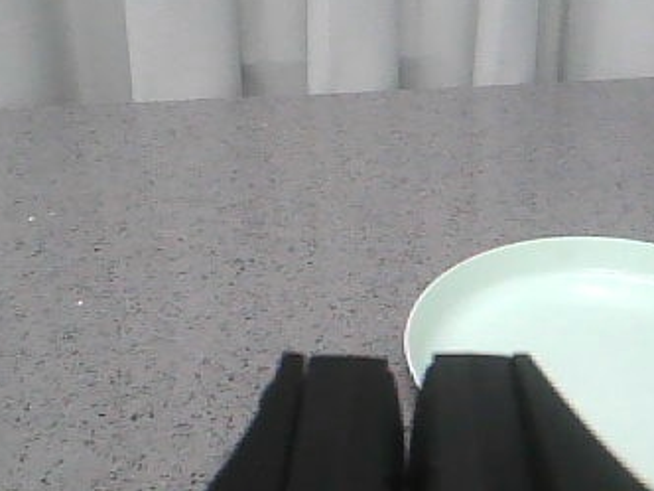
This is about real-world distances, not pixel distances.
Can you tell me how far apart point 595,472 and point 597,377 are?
363 mm

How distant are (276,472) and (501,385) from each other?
1.22 inches

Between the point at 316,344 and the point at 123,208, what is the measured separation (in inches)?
7.72

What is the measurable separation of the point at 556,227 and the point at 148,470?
28.5cm

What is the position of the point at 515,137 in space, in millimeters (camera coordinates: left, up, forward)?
(-137, 79, 691)

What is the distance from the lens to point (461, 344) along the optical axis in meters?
0.458

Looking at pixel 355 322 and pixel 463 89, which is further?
pixel 463 89

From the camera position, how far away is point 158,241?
0.571 m

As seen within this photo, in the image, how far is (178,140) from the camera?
27.52 inches

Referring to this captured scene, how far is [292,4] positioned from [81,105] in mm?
183

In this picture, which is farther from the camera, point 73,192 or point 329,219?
point 73,192

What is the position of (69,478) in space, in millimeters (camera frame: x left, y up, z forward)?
(101, -92, 401)

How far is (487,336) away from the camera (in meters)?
0.464

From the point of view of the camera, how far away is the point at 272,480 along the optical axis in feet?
0.293

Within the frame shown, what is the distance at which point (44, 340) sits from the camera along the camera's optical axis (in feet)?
1.597

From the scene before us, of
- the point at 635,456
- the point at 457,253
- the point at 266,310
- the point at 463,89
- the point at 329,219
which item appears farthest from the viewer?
the point at 463,89

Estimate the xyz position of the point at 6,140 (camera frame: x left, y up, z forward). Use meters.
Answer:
(0.226, 0.075, 0.708)

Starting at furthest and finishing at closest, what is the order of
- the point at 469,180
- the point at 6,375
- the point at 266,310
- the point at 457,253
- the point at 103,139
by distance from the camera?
the point at 103,139
the point at 469,180
the point at 457,253
the point at 266,310
the point at 6,375

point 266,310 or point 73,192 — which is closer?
point 266,310

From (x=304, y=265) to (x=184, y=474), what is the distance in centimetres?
16.9

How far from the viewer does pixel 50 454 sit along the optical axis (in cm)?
41.3

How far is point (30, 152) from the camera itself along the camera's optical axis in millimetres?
689

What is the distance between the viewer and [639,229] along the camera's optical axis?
0.564 metres
